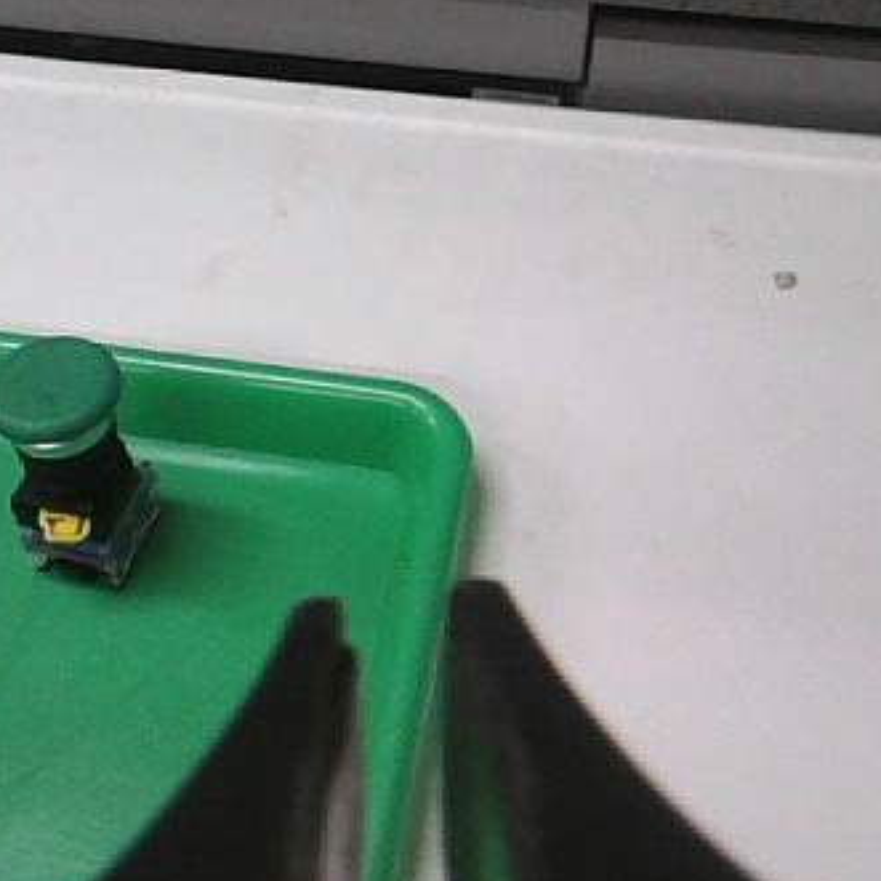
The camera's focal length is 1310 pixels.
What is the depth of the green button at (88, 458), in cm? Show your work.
Real size ≈ 3.3 cm
Edge pixels: (19, 476), (130, 448)
Size in pixels = √((130 - 19)² + (476 - 448)²) = 114 px
Distance from the camera = focal length · real size / size in pixels = 1310 · 3.3 / 114 = 37.9 cm
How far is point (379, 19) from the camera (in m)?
0.57
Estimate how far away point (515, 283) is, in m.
0.50
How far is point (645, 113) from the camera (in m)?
0.58
